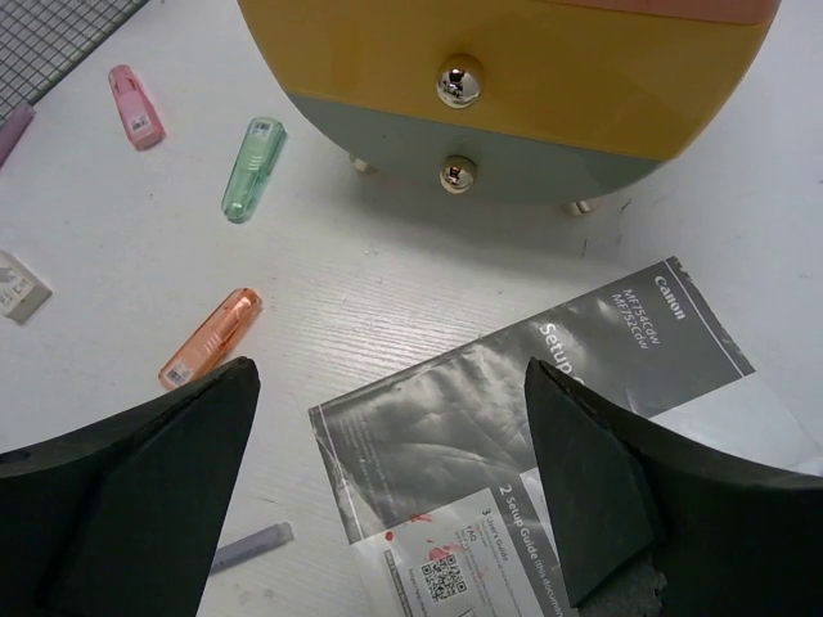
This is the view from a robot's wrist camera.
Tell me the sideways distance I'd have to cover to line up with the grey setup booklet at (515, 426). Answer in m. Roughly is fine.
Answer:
0.07 meters to the right
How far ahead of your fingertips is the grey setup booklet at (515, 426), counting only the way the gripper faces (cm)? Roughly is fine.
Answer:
6 centimeters
